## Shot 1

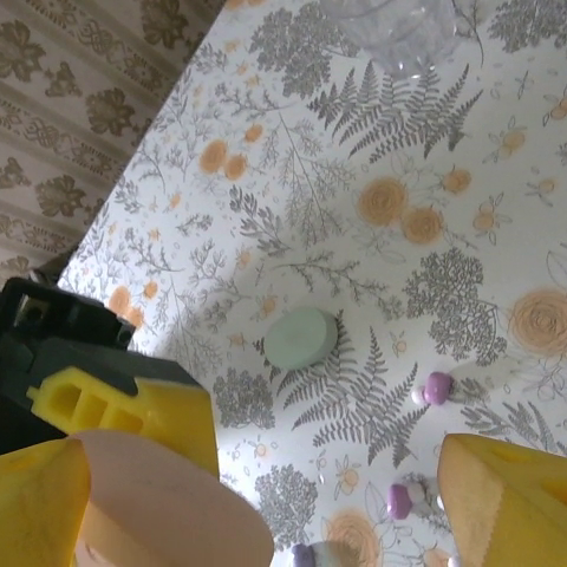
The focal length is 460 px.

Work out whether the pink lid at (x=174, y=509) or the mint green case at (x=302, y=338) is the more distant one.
the mint green case
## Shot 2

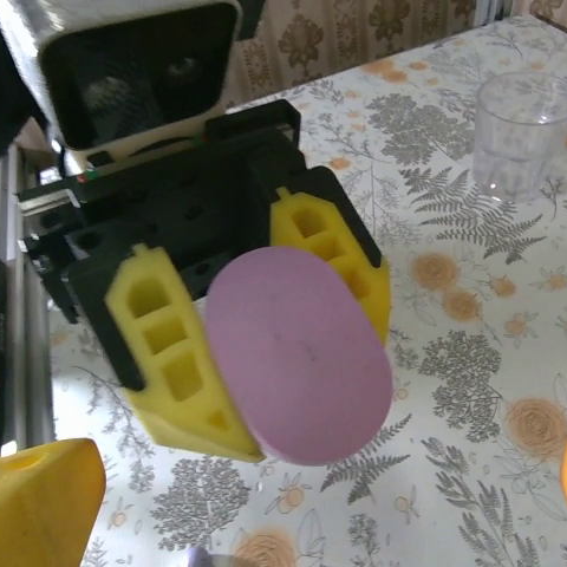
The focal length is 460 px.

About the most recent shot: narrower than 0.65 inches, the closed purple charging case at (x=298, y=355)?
no
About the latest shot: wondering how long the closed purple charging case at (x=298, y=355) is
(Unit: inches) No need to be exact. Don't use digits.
two inches
